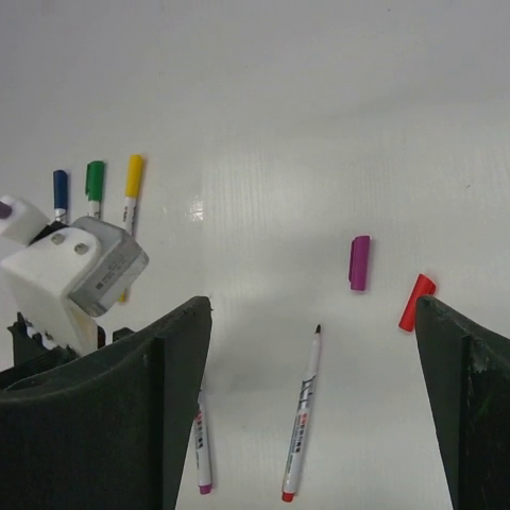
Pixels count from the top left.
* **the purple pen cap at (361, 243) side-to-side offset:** Right by 0.036 meters.
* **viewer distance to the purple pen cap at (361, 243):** 0.315 meters.
